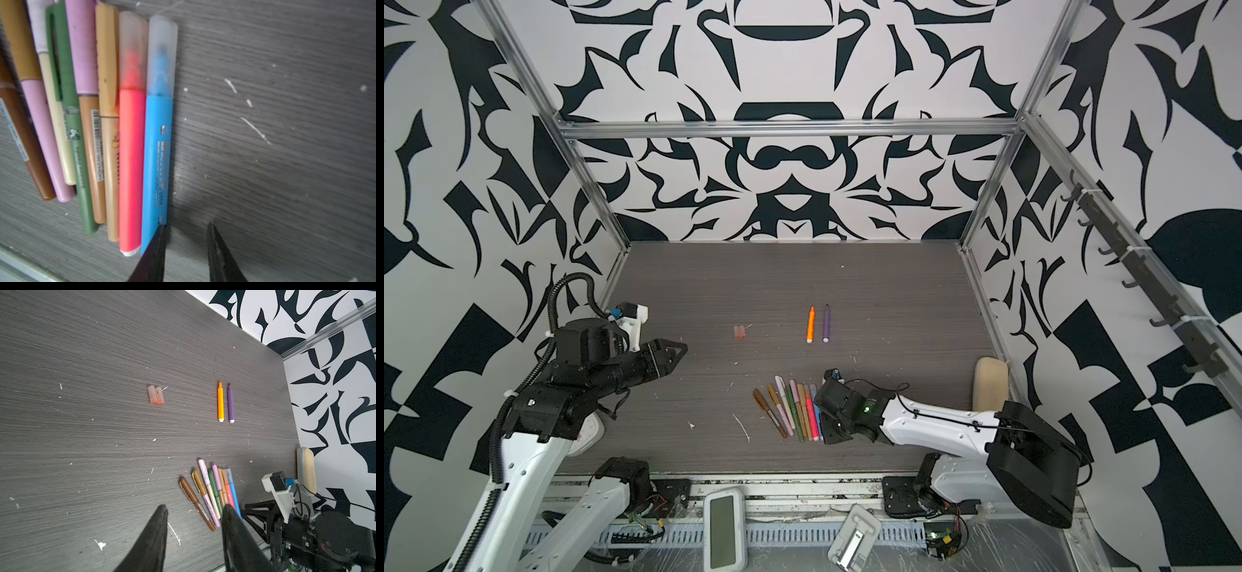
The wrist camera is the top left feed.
three-part end effector move to the frosted pen cap at (162, 53): 1 cm to the left, 9 cm up, 3 cm forward
L/R of the blue pen at (158, 146) w.r.t. gripper: left
the red pen at (131, 158) L/R of the jaws: left
the red pen at (131, 158) depth value: 9 cm
